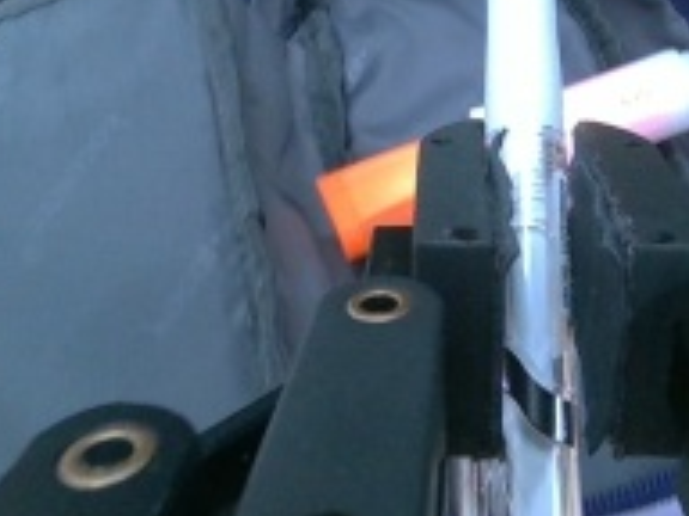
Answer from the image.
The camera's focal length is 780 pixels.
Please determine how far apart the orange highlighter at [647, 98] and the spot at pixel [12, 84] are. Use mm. 181 millimeters
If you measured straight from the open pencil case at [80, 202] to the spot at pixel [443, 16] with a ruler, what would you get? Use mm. 131 millimeters
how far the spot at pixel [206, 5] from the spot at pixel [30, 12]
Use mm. 59 millimeters
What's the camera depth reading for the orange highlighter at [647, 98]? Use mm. 210 millimeters
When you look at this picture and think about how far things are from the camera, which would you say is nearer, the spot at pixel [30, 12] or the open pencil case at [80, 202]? the open pencil case at [80, 202]
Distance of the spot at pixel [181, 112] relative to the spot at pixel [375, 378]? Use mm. 159 millimeters
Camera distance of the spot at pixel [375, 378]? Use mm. 68 millimeters
